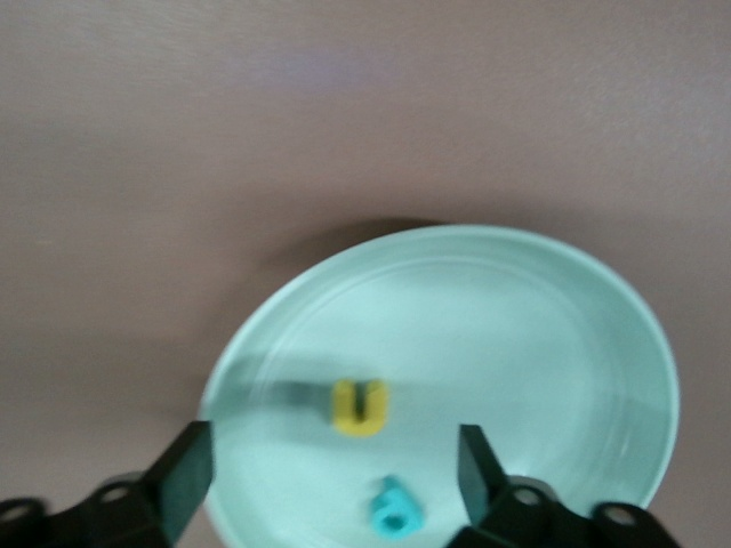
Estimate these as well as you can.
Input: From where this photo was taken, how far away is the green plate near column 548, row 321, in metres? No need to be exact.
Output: 0.19 m
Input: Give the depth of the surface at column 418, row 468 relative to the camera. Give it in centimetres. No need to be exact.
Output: 21 cm
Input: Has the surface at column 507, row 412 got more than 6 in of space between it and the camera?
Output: Yes
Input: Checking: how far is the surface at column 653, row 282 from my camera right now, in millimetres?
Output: 193 mm
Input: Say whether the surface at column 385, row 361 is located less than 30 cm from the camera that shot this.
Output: Yes
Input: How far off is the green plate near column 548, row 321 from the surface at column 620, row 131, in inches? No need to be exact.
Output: 3 in
